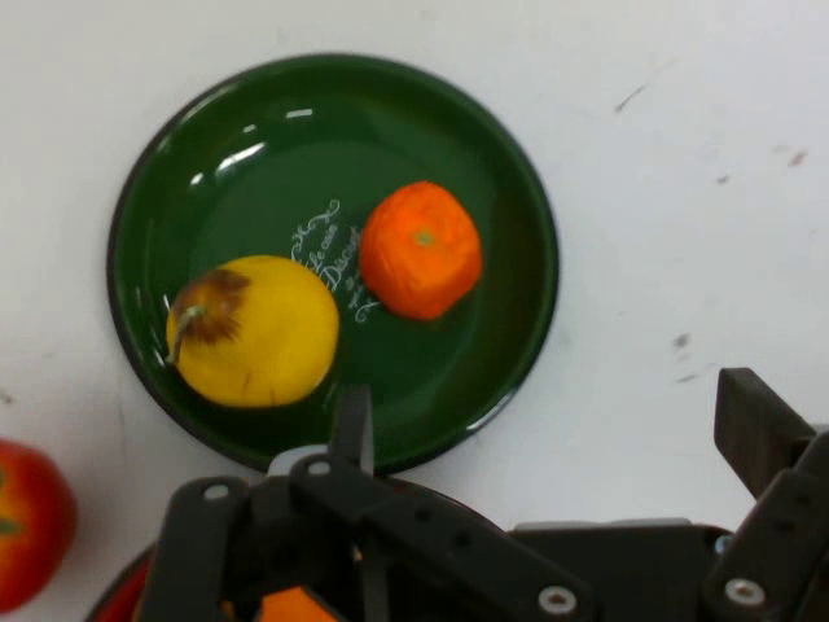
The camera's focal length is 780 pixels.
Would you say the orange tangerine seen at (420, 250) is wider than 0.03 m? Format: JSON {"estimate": true}
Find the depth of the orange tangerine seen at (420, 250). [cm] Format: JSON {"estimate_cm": 37.2}
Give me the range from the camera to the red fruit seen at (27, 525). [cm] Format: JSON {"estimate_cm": 32.6}
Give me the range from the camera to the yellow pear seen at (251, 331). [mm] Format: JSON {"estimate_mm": 330}
